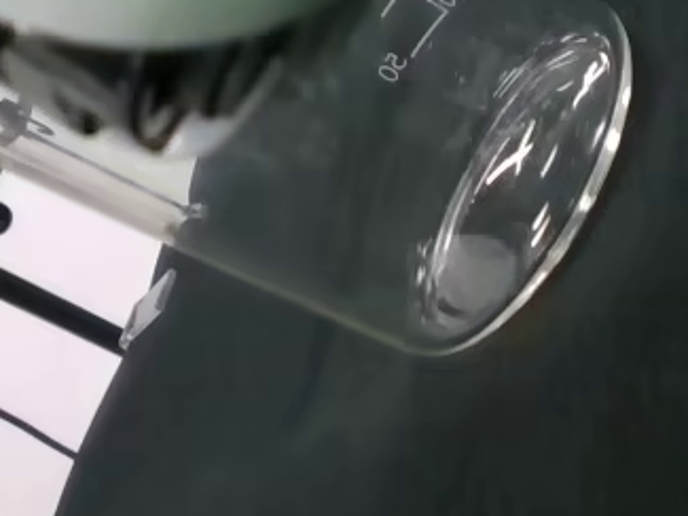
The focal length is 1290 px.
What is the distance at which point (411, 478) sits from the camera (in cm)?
19.1

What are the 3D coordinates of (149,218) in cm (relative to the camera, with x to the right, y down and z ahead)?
(-2.8, -0.6, 18.8)

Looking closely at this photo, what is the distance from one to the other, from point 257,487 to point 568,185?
0.354 ft

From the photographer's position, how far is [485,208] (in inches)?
8.16

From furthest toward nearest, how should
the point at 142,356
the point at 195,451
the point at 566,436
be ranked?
the point at 142,356, the point at 195,451, the point at 566,436

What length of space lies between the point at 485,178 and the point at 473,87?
0.018 meters

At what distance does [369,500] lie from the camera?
20.2 centimetres

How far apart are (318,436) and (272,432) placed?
31 millimetres

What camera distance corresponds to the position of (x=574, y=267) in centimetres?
17.3

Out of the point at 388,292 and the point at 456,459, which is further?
the point at 388,292

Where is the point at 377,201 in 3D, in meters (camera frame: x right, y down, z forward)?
(0.006, -0.009, 0.216)

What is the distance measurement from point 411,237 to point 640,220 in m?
0.062

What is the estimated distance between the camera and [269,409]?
0.906ft

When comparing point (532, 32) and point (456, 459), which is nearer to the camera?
point (456, 459)

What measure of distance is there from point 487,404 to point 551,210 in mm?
30

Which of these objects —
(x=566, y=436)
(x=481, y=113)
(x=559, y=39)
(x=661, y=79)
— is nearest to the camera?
(x=566, y=436)

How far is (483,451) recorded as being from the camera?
0.173 m

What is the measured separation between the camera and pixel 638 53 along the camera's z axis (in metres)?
0.185

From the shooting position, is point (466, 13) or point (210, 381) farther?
point (210, 381)

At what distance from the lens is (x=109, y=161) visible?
7.14 inches

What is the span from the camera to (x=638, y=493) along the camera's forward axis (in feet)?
0.442

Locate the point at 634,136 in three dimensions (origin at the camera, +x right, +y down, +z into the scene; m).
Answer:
(0.039, -0.017, 0.174)

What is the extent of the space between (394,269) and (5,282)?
2.153ft
